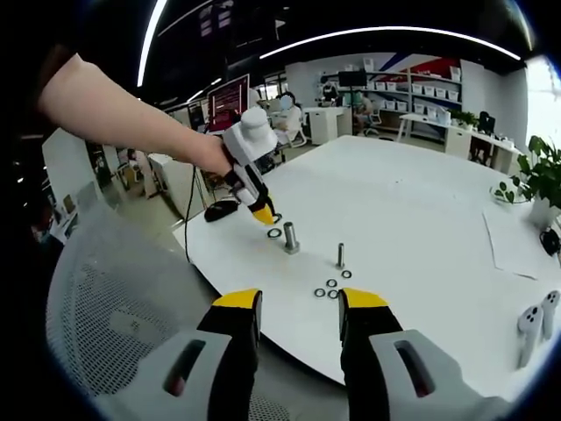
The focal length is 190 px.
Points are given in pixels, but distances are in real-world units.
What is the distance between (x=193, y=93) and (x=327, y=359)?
6.517 metres

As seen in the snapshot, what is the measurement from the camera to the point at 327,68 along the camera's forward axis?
474.6 cm

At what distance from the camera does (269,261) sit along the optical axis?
36.4cm

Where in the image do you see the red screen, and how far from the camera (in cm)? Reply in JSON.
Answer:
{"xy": [228, 96], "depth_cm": 68.2}

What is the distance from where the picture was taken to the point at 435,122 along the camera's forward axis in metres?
2.065

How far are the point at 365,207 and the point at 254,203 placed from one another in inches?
12.28

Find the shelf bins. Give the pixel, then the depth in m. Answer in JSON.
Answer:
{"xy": [427, 89], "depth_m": 3.229}

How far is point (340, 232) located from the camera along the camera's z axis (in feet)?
1.338

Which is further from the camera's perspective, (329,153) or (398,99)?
(398,99)

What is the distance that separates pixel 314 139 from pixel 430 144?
120.16 inches

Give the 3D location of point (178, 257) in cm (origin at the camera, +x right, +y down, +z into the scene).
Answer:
(-30.9, 13.0, 41.7)

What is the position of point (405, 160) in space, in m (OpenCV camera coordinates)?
(0.524, -0.229, 0.732)

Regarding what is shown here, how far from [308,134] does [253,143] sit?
406.1 cm

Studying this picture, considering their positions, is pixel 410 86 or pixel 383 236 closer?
pixel 383 236

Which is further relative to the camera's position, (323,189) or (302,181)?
(302,181)

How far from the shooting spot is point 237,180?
0.276m

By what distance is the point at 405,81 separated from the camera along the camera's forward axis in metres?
3.580

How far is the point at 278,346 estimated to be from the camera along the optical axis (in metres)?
0.218

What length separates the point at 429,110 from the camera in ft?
11.463
